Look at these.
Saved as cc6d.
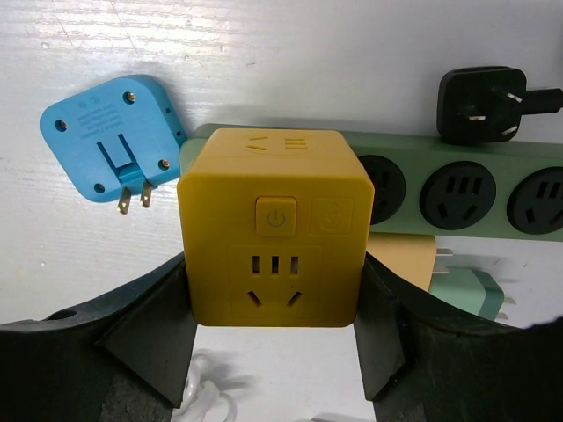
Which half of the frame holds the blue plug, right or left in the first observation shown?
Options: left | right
left
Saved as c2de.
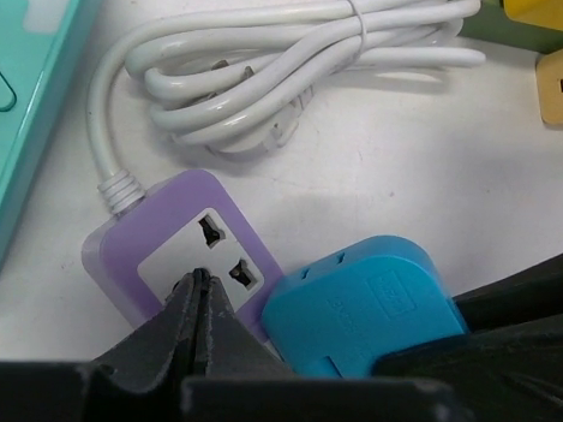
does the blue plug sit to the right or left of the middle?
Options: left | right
right
